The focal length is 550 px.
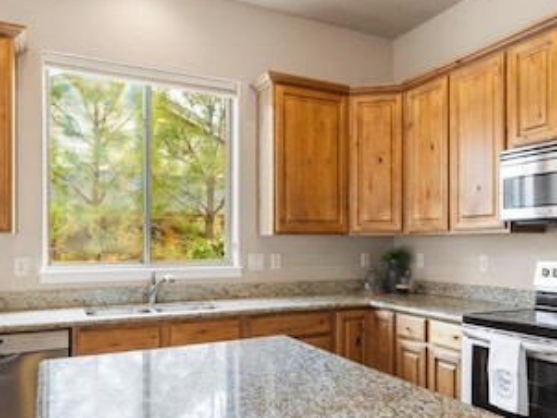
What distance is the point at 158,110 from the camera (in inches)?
165

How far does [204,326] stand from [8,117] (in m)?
1.55

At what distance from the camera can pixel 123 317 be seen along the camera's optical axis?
126 inches

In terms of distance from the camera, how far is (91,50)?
3.91 metres

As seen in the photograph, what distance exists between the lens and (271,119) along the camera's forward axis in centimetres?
409

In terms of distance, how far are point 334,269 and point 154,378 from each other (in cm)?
297

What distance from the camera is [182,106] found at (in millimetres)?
4259

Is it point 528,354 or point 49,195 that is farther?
point 49,195

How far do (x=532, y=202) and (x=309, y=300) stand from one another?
5.44 ft

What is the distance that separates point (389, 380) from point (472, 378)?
4.99 ft

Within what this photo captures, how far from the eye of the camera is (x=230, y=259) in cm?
425

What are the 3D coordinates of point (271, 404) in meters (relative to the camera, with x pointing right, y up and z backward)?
(-0.01, -0.47, -1.31)

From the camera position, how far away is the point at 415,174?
3.90 meters

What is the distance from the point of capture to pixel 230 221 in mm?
4282

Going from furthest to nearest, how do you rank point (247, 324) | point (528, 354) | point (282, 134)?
point (282, 134), point (247, 324), point (528, 354)

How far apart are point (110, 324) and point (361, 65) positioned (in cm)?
293

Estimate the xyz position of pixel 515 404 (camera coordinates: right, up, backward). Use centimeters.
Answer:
(113, -93, -243)

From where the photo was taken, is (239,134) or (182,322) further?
(239,134)

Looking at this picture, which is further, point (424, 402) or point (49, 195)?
point (49, 195)

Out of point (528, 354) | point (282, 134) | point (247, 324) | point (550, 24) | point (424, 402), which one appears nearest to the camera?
point (424, 402)

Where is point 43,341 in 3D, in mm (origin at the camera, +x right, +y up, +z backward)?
(-1191, -700, -3038)

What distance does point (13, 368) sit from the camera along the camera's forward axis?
2.98 m

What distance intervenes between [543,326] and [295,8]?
3.06 meters
